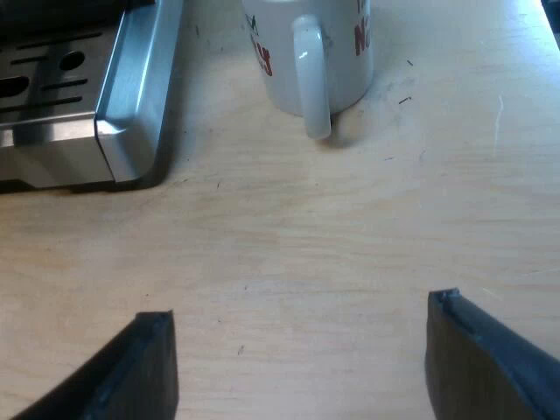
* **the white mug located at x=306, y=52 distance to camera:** 30.3 centimeters
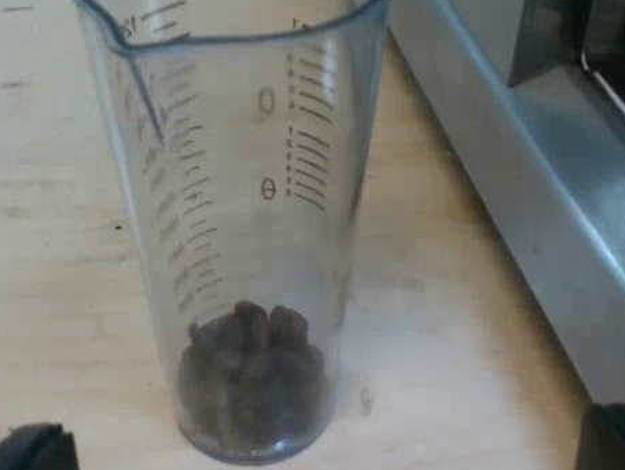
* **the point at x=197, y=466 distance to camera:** 19.5 centimeters
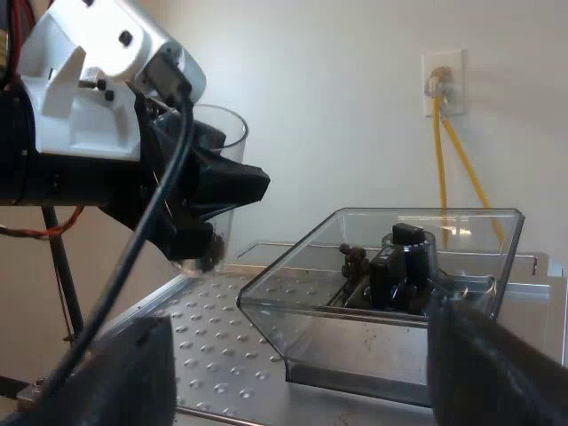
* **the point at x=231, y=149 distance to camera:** 34.3 centimeters
